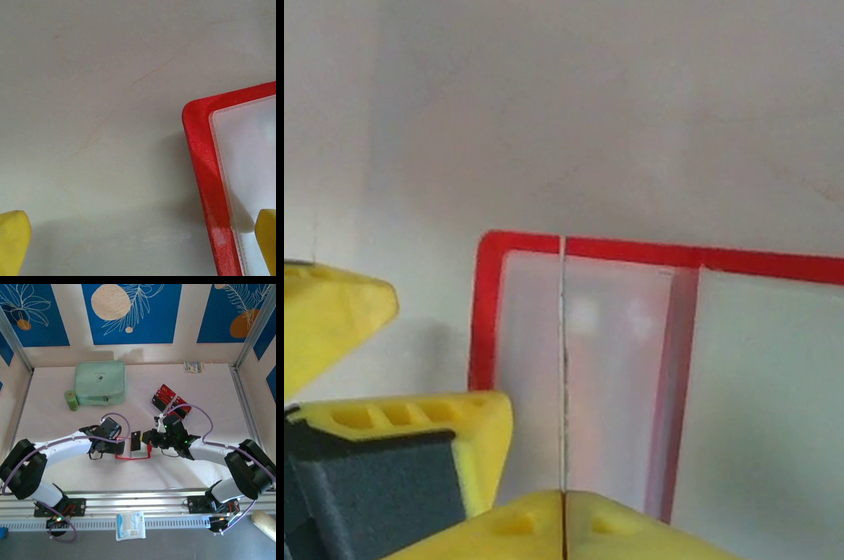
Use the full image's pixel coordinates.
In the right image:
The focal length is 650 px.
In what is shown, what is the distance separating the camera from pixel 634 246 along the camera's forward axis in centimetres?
19.6

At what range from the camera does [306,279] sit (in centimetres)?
24.9

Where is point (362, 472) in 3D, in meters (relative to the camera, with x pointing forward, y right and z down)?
(0.144, -0.045, 0.043)

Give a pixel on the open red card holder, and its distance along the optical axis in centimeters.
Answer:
[757,259], 16.1 centimeters

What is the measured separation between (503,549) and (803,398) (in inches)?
3.90

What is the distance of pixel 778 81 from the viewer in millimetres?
160

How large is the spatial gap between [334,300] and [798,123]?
18.3 centimetres

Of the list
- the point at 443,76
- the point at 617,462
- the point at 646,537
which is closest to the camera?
the point at 646,537

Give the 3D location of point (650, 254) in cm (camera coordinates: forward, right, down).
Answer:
(19.0, 2.5, -0.7)

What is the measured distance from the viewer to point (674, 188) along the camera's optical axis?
18.5 cm

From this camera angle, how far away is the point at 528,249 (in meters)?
0.24

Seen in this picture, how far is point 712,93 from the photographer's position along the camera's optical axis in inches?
6.92

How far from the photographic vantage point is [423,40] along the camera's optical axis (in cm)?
32.1

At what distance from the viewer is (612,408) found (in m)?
0.20

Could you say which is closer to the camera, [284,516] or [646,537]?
[646,537]

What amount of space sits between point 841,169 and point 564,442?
118 millimetres

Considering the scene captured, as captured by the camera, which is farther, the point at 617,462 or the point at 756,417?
the point at 617,462

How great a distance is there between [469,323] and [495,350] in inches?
0.94
